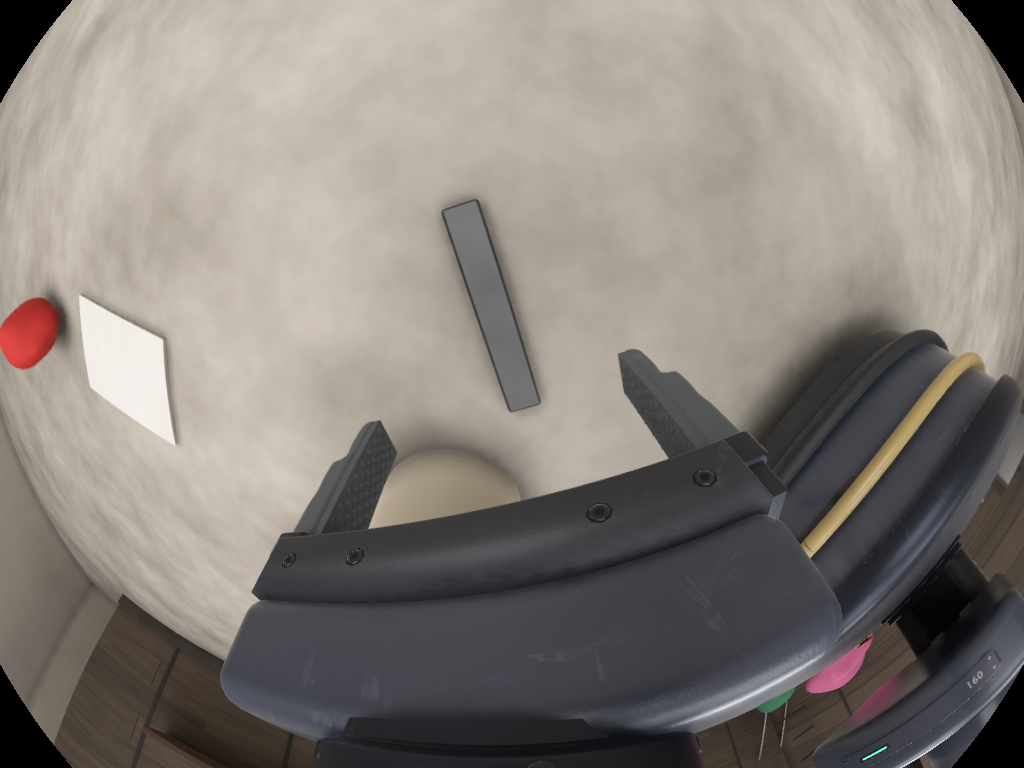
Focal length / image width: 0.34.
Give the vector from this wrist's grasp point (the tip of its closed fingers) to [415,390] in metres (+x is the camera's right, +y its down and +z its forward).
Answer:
(-0.081, -0.004, 0.153)

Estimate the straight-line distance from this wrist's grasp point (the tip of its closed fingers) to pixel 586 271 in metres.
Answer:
0.17

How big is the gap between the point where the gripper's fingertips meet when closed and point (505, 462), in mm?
203

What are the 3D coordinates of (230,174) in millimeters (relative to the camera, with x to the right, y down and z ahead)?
(-259, -193, 208)

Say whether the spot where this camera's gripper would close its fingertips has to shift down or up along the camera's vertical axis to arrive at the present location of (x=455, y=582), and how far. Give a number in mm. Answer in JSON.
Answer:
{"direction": "down", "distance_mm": 23}

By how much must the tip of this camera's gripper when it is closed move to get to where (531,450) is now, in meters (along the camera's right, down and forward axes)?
(0.025, 0.055, 0.186)

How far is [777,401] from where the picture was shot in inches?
13.24

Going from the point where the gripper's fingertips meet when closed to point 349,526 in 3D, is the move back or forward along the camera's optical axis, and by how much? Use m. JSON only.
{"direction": "back", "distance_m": 0.049}

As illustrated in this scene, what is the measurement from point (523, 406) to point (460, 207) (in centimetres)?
17.3

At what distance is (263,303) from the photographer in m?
0.26

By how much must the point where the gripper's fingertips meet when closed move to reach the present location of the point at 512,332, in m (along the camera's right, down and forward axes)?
(0.006, -0.051, 0.123)

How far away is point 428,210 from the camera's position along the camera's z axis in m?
0.24

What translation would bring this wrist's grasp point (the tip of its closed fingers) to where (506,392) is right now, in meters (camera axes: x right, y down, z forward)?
(0.001, -0.003, 0.145)

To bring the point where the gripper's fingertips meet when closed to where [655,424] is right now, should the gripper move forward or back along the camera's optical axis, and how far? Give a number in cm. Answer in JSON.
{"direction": "back", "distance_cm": 4.3}

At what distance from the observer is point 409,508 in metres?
0.26

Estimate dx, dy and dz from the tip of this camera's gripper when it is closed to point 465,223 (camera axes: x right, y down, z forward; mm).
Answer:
(-29, -129, 85)

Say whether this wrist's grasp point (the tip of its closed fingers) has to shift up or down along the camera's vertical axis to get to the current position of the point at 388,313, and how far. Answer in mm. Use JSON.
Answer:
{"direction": "up", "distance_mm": 69}

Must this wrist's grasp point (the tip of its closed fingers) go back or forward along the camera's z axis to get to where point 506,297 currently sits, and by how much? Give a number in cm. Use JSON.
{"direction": "forward", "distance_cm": 11.1}

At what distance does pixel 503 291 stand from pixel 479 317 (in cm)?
2.8

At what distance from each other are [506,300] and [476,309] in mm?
24
